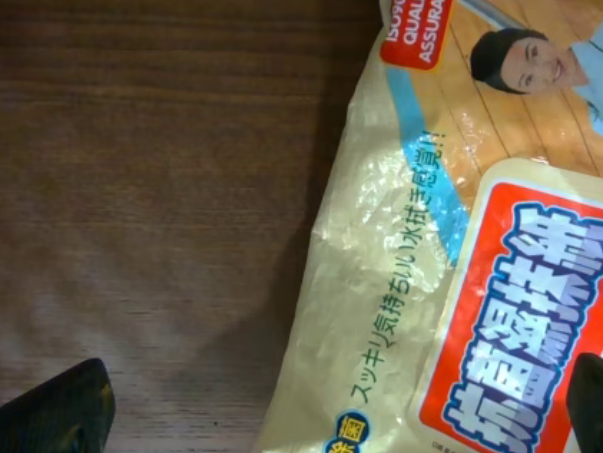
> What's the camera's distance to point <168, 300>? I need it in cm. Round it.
19 cm
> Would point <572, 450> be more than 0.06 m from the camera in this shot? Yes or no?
Yes
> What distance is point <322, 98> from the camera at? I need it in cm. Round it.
16 cm
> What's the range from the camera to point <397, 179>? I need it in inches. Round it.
5 in
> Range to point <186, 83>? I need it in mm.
162 mm
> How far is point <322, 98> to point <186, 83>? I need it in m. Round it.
0.05 m
